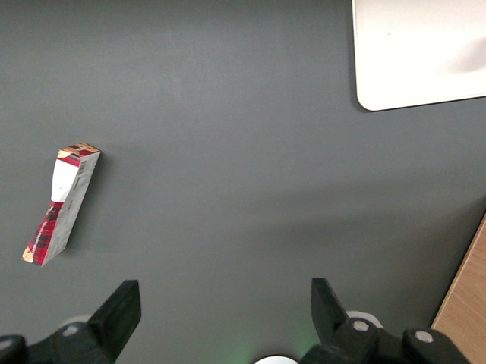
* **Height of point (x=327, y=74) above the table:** 0.0cm
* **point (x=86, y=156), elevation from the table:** 5.4cm
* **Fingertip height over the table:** 44.4cm
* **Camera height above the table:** 59.1cm
